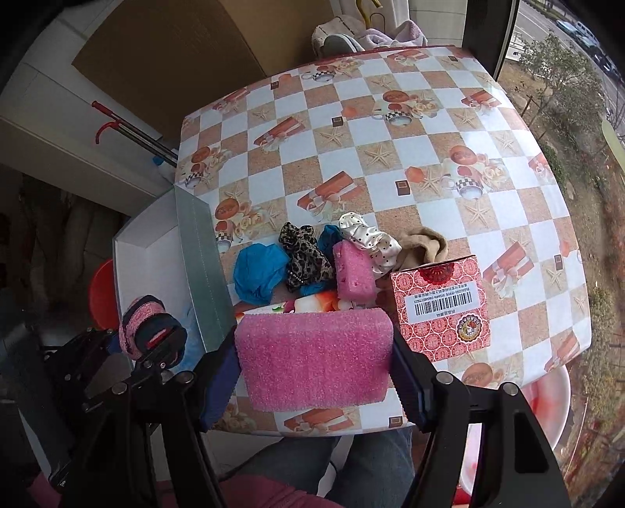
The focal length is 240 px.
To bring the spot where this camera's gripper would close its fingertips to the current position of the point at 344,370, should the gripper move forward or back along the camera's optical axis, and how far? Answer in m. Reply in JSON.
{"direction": "back", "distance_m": 0.030}

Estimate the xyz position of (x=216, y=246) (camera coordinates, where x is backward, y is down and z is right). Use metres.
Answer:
(-0.395, -0.035, -0.172)

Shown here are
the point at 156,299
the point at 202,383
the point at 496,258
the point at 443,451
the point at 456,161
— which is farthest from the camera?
the point at 456,161

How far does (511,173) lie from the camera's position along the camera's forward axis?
0.951ft

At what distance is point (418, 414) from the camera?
6.2 centimetres

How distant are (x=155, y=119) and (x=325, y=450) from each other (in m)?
1.243

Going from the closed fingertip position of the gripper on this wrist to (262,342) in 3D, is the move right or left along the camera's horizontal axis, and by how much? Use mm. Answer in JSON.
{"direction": "left", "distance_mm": 23}

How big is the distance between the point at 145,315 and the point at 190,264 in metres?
0.178

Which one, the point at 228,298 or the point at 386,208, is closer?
the point at 386,208

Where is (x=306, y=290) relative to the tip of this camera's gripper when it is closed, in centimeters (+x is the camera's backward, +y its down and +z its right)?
(-17.5, -0.7, -1.2)

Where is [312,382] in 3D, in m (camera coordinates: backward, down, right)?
(-0.100, 0.052, -0.001)

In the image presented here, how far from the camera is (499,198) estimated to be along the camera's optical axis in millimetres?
294

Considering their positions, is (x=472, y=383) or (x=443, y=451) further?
(x=472, y=383)

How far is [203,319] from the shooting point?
289mm

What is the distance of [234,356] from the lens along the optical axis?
0.095 meters

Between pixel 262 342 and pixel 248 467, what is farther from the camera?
pixel 248 467

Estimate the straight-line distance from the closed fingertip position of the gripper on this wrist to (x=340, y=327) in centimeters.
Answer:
3.5

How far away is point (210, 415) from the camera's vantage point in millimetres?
63

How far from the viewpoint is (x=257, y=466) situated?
30.3cm

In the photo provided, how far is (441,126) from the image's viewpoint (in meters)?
0.334

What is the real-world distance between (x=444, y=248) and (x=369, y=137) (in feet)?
0.750

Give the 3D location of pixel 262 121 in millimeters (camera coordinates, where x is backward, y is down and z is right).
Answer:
(-425, -302, -108)

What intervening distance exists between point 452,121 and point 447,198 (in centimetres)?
17.0

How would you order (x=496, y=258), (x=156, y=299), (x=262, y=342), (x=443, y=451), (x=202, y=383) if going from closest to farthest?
(x=443, y=451)
(x=202, y=383)
(x=262, y=342)
(x=156, y=299)
(x=496, y=258)

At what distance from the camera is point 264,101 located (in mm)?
433

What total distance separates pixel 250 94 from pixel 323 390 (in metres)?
0.594

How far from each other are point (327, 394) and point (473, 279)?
5.63 inches
